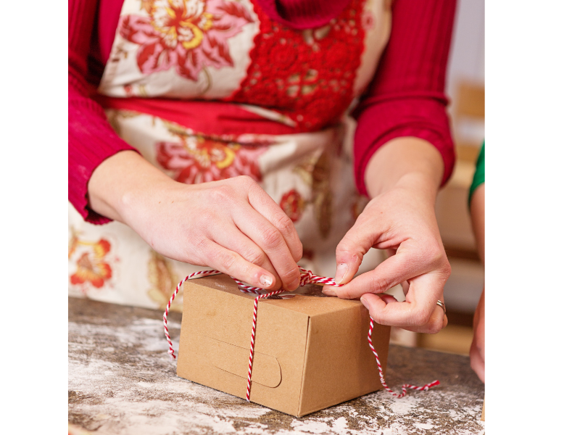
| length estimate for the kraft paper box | 15.0 cm |
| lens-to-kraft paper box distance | 57.1 cm |
